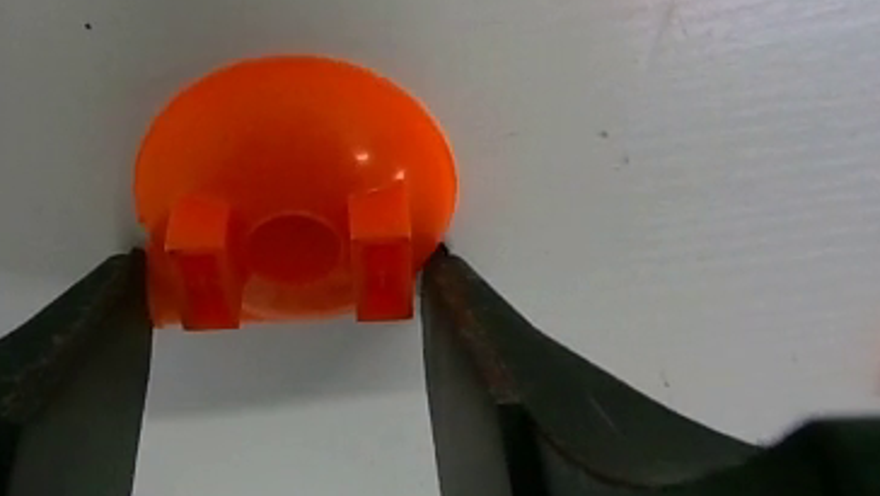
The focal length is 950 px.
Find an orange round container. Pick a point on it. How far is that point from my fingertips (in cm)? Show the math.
Where the fingertips would meet: pixel (285, 274), depth ~ 14.9 cm
Orange round container: pixel (296, 177), depth ~ 12.7 cm
Forward = object depth - fingertip depth = 12.7 - 14.9 = -2.2 cm
Right of the fingertips ~ 0.2 cm
Down from the fingertips ~ -1.6 cm
Distance = sqrt(forward**2 + right**2 + down**2) = sqrt((-2.2)**2 + 0.2**2 + (-1.6)**2) = 2.7 cm
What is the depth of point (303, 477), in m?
0.182
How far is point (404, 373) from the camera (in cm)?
16.4
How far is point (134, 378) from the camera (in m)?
0.132
